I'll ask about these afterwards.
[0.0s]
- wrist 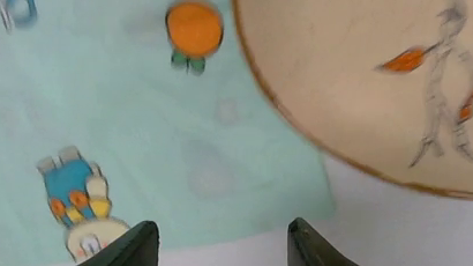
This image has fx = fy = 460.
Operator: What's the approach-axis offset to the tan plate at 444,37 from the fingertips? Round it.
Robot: 0.10 m
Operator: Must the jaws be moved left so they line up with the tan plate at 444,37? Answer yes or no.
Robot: no
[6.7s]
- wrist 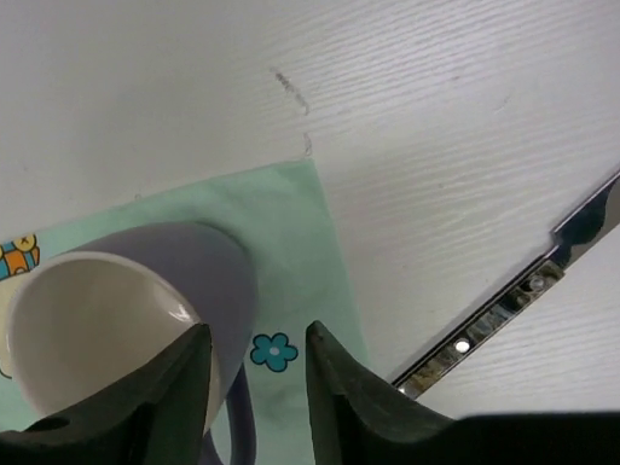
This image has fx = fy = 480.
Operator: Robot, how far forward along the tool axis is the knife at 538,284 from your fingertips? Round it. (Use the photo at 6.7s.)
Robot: 0.06 m
